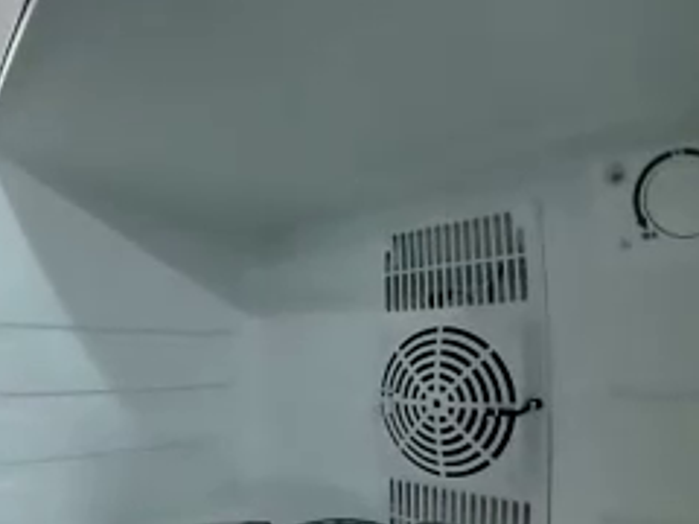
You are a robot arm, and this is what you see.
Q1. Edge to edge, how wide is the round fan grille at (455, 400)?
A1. 8.1 centimetres

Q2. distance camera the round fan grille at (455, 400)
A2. 23.1 centimetres

